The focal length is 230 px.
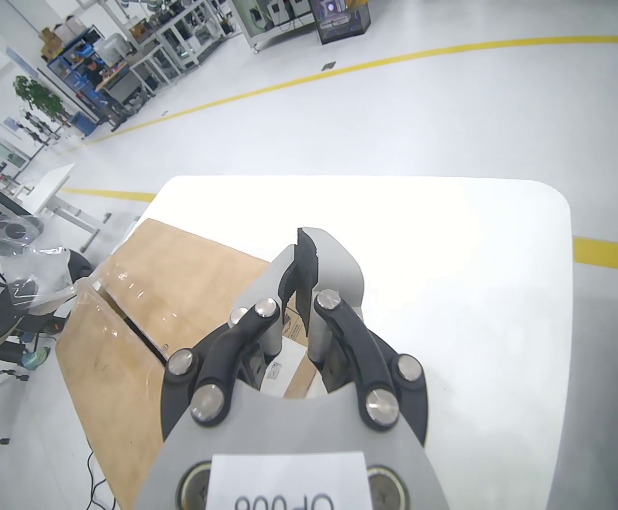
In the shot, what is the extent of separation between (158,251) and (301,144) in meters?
1.52

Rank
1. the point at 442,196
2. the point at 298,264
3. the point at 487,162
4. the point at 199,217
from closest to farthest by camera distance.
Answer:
the point at 298,264
the point at 442,196
the point at 199,217
the point at 487,162

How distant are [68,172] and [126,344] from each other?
1.97m

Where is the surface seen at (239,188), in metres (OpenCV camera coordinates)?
(-0.159, -0.144, 0.591)

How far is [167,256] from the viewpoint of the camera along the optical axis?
0.946 feet

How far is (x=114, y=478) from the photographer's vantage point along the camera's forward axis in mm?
169

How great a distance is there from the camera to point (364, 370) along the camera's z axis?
6.3 centimetres

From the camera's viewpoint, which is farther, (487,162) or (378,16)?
(378,16)

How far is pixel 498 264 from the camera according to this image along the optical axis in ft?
0.90

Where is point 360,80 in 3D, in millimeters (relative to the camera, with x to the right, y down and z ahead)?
(462, -1282, 1746)

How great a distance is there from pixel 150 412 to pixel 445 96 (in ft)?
6.03

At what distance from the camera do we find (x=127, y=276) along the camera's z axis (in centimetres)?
30.2

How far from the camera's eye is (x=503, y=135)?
105.2cm

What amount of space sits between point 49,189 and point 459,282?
7.638 feet

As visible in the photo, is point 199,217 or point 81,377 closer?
point 81,377

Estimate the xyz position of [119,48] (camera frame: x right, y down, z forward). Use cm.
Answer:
(-293.8, -316.7, 339.1)

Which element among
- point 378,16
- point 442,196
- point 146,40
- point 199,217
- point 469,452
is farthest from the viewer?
point 146,40

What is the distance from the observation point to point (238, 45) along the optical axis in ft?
11.72

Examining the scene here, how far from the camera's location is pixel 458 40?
5.066 ft

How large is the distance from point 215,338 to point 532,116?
1669mm

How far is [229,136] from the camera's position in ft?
6.81

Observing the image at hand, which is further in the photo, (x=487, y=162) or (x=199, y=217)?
(x=487, y=162)

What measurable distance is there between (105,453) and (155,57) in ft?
16.75
